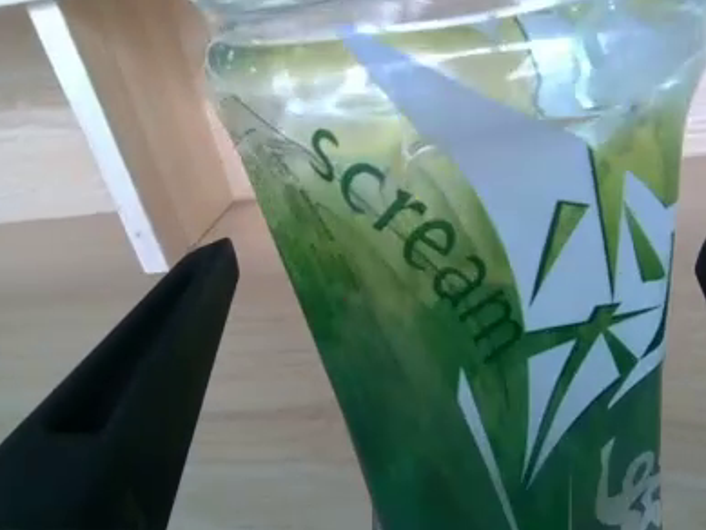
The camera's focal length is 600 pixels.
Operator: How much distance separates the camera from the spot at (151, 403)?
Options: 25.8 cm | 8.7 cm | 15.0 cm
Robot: 8.7 cm
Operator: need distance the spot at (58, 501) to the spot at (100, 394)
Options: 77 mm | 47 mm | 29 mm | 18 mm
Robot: 18 mm
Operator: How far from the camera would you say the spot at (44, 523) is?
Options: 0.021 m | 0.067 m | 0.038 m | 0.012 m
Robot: 0.067 m
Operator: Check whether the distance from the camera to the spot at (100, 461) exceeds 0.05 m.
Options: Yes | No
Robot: Yes
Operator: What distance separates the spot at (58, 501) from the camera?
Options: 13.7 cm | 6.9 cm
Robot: 6.9 cm
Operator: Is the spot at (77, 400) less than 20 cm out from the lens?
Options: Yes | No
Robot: Yes
